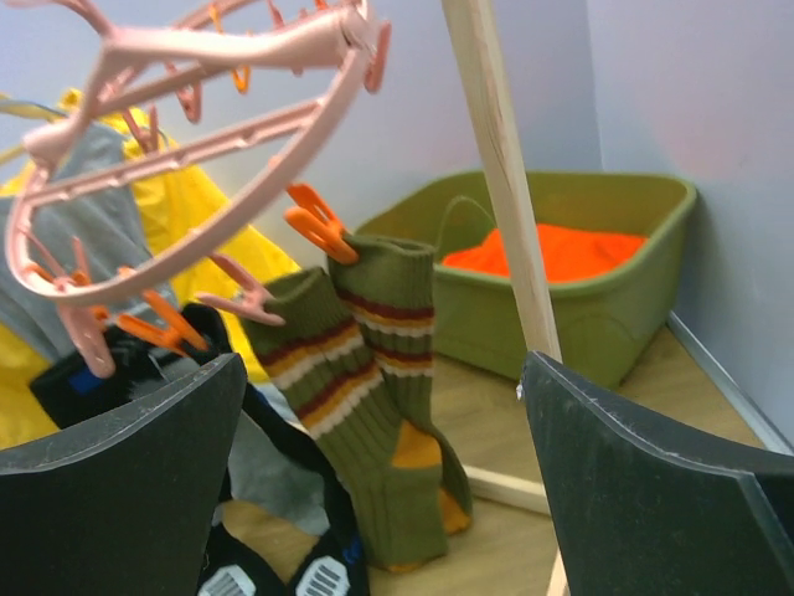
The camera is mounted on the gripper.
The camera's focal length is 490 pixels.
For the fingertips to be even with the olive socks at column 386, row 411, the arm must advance 0.10 m.
